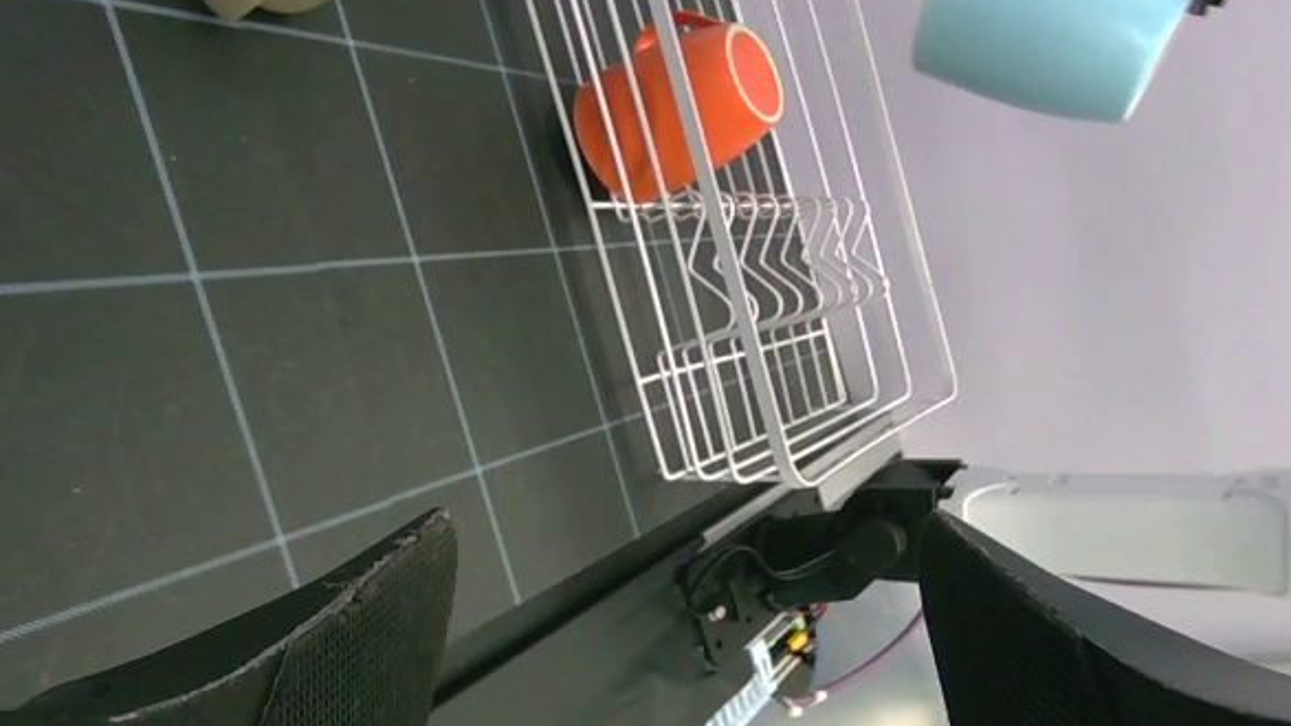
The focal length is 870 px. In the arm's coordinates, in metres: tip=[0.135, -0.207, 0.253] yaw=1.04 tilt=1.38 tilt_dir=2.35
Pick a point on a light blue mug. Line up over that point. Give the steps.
Light blue mug: pixel (1043, 18)
Where the gripper would land: (95, 645)
Gap right in the picture ≈ 0.204 m
Gap up in the picture ≈ 0.269 m
Picture right, in the arm's axes = (cos(yaw), sin(yaw)) = (cos(1.04), sin(1.04)) = (0.506, 0.862)
Picture up, in the arm's axes = (-sin(yaw), cos(yaw)) = (-0.862, 0.506)
Move = gap right × picture right + gap up × picture up = 0.204 × (0.506, 0.862) + 0.269 × (-0.862, 0.506) = (-0.129, 0.312) m
Goal = tip + move = (0.135, -0.207) + (-0.129, 0.312) = (0.006, 0.105) m
Length of the move = √((-0.129)² + 0.312²) = 0.338 m
Lined up before moving (within 0.02 m)? 0.338 ≥ 0.02, so no
